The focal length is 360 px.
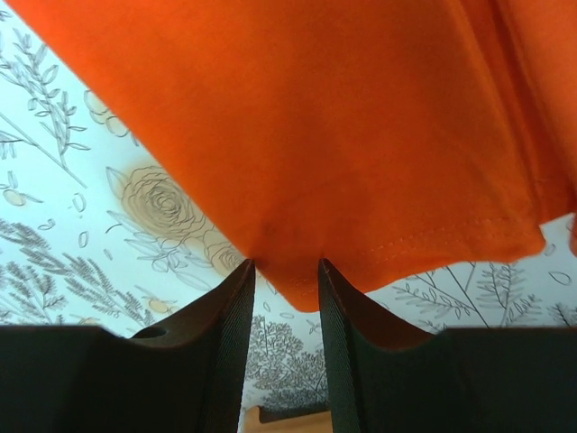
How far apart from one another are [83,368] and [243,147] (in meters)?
0.106

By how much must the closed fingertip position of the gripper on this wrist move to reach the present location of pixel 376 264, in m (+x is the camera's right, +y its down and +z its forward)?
(0.040, 0.000, 0.005)

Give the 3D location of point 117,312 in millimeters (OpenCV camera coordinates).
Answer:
(-104, 56, 213)

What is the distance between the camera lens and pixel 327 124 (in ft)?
0.399

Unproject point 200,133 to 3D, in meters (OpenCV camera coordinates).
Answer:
(-0.032, -0.032, 0.128)

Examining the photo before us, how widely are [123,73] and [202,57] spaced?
1.13 inches

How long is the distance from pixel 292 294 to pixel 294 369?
0.256 ft

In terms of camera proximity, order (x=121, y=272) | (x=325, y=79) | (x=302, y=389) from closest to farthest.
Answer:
(x=325, y=79)
(x=121, y=272)
(x=302, y=389)

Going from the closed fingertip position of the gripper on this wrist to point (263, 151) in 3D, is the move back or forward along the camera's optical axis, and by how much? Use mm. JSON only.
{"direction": "back", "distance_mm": 20}

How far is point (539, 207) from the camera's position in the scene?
123 mm

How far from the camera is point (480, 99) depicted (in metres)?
0.108

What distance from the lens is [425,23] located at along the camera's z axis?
0.317 feet

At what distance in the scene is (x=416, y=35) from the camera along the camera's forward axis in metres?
0.099

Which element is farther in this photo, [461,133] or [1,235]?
[1,235]

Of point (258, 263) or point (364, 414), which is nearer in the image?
point (364, 414)

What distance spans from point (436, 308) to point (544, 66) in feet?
0.375

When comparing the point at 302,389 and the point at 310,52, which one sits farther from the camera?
the point at 302,389

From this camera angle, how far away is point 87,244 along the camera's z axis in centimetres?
17.8

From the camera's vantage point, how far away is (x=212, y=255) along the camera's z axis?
6.68 inches

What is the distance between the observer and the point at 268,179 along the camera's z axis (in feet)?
0.449

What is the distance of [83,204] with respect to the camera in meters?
0.161

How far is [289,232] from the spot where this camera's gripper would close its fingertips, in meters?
0.014

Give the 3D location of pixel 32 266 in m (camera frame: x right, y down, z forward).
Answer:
(-0.144, 0.026, 0.197)

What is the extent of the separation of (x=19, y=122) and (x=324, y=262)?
5.18 inches

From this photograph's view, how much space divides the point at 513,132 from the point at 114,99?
0.135 metres

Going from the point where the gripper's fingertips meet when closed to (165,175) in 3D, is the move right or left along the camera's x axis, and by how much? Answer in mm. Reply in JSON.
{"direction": "left", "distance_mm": 49}

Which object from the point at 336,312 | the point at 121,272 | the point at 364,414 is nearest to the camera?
the point at 364,414
